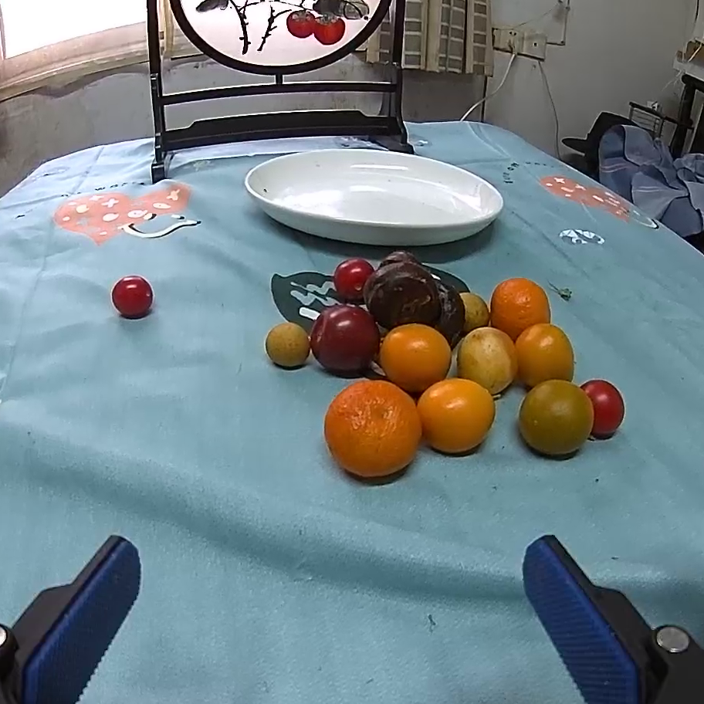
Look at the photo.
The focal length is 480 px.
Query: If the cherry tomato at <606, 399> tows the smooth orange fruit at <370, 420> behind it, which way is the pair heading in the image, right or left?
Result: Right.
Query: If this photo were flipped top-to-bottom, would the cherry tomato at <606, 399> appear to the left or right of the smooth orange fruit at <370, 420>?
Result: Right.
